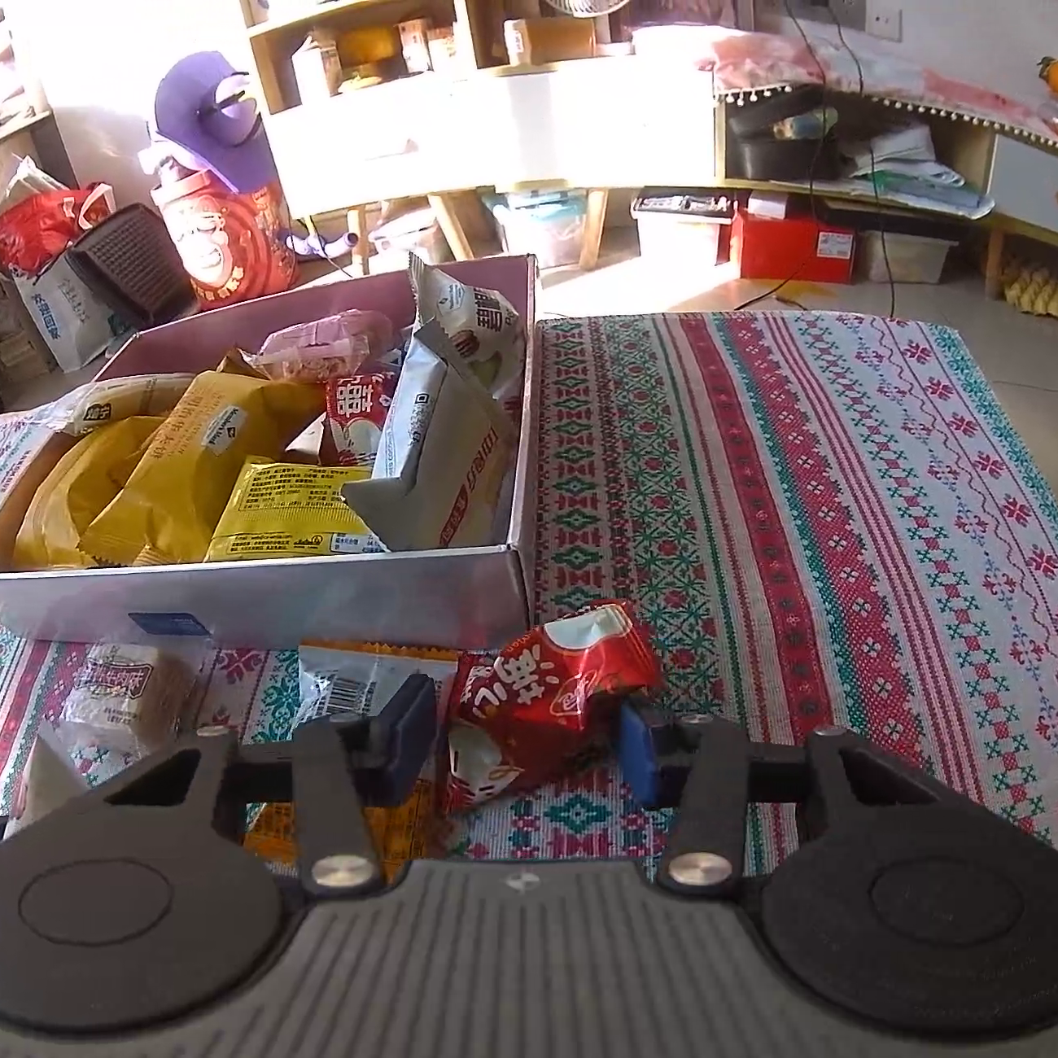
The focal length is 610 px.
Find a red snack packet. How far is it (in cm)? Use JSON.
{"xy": [531, 710], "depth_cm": 12.6}
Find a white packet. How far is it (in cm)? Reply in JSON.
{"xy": [445, 439], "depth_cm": 18.2}
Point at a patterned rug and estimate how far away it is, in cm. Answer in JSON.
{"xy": [816, 501], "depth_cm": 21.2}
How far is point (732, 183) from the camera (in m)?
0.860
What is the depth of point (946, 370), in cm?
25.5
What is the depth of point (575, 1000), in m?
0.040
